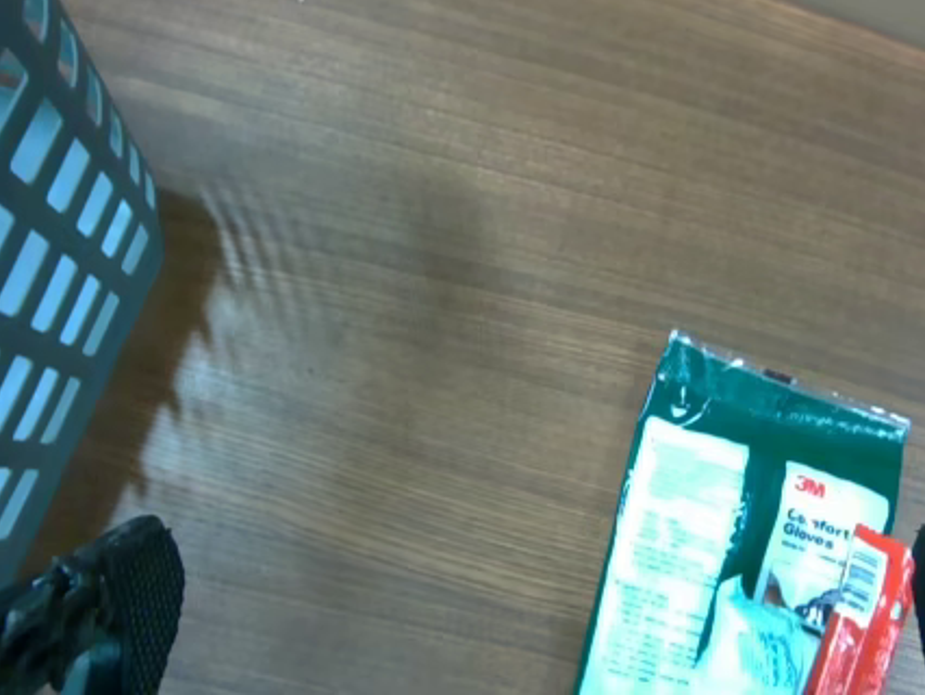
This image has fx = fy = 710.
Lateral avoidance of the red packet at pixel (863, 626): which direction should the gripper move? left
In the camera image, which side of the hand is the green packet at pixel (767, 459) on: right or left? right
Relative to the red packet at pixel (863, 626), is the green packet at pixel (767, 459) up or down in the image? up
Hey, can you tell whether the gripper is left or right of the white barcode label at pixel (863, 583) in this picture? left
